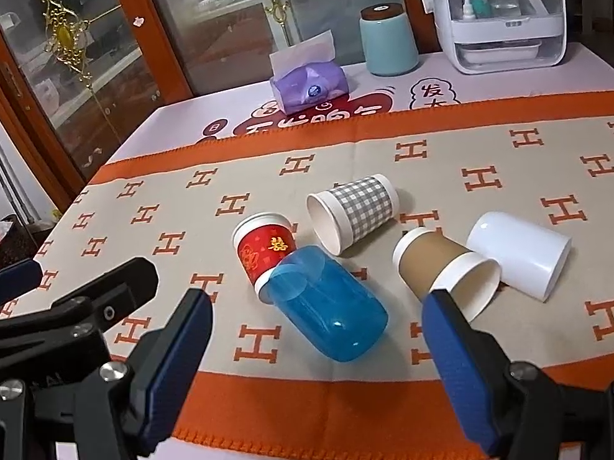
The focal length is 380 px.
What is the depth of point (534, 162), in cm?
44.1
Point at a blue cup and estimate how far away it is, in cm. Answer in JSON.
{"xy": [324, 300], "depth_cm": 31.4}
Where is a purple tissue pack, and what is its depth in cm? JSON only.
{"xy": [317, 82], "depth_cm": 69.7}
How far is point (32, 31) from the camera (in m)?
0.922
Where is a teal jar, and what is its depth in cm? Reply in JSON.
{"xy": [389, 48], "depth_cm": 70.1}
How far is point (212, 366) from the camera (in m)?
0.345
